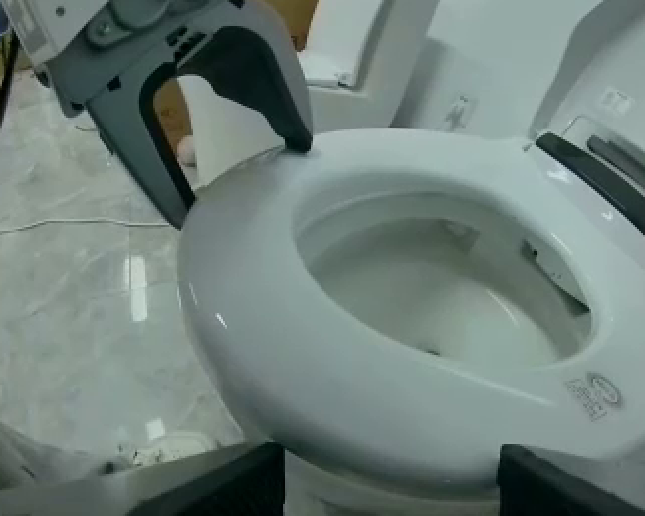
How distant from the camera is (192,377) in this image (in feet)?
1.779

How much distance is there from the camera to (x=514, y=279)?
1.266ft

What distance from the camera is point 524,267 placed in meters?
0.365

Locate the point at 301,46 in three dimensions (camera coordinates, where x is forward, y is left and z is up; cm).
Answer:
(96.4, 9.4, 71.7)

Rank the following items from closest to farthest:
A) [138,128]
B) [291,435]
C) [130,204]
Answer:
[291,435] < [138,128] < [130,204]

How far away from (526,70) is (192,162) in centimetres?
104.2

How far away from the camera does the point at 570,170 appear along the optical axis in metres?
0.316

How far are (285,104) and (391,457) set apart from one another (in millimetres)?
202

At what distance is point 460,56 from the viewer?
2.300 ft

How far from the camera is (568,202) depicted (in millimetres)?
299

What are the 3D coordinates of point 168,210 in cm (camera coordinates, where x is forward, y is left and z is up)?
(16.4, 8.4, 2.7)

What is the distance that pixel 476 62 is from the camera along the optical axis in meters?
0.659

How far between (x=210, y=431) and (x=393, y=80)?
91.6cm

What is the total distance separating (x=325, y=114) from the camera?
0.765 metres

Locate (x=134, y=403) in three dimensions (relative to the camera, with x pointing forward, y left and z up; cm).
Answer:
(49.0, 35.6, -24.9)

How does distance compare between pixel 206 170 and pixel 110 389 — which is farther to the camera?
pixel 206 170

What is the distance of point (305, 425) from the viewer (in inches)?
3.38

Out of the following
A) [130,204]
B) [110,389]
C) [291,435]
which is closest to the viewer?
[291,435]

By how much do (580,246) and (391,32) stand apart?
0.693 metres

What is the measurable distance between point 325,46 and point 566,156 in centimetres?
77.2

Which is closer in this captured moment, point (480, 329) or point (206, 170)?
point (480, 329)

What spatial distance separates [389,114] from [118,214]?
2.727ft

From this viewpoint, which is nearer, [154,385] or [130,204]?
[154,385]
